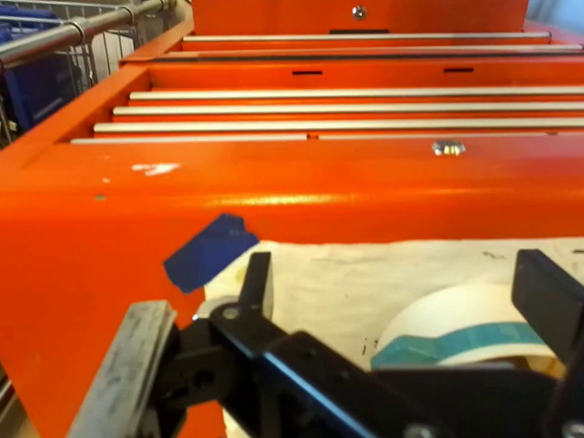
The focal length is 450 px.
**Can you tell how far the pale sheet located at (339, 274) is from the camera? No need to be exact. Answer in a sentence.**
Along the camera's viewing axis, the pale sheet located at (339, 274) is 26 centimeters out.

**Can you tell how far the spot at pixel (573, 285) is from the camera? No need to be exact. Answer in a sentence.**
Along the camera's viewing axis, the spot at pixel (573, 285) is 13 centimeters out.

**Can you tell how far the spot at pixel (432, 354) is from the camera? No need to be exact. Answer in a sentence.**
Along the camera's viewing axis, the spot at pixel (432, 354) is 22 centimeters out.

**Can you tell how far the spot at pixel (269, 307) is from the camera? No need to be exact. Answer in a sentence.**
Along the camera's viewing axis, the spot at pixel (269, 307) is 15 centimeters out.

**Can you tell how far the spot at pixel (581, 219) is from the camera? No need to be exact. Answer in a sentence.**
Along the camera's viewing axis, the spot at pixel (581, 219) is 24 centimeters out.

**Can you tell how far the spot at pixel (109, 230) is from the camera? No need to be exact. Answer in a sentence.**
Along the camera's viewing axis, the spot at pixel (109, 230) is 25 centimeters out.

